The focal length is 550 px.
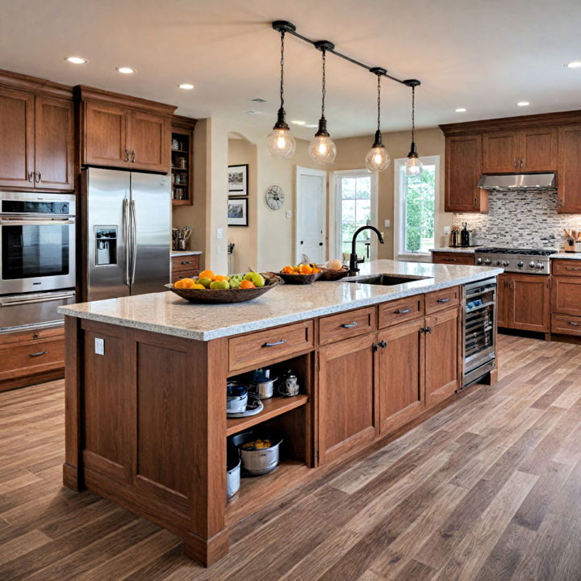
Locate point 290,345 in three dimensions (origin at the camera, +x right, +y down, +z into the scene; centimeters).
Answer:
(0, 25, 246)

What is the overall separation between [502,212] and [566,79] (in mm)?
2373

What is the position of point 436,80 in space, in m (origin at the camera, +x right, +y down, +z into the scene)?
(1.29, -1.85, 4.88)

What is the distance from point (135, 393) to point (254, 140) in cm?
544

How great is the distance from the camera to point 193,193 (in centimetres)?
666

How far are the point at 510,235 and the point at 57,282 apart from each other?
5.26m

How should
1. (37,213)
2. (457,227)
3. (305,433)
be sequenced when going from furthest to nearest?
1. (457,227)
2. (37,213)
3. (305,433)

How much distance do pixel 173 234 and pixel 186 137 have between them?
1.16 m

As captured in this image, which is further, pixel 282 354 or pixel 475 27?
pixel 475 27

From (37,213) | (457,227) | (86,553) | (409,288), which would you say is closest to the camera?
(86,553)

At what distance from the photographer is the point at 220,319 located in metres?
2.28

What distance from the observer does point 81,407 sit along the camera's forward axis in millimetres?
2617

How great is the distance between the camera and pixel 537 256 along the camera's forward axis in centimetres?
608

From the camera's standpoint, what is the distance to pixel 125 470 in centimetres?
244

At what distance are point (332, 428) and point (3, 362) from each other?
116 inches

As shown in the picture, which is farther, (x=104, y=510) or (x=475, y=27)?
(x=475, y=27)

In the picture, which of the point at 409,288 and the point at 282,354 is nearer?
the point at 282,354

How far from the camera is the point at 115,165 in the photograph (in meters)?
5.21

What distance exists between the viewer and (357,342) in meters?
2.86

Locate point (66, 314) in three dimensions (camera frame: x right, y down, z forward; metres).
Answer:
(-1.04, 0.11, 2.56)

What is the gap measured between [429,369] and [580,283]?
10.7 feet

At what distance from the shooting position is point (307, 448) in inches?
104

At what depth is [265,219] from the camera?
7.65 metres
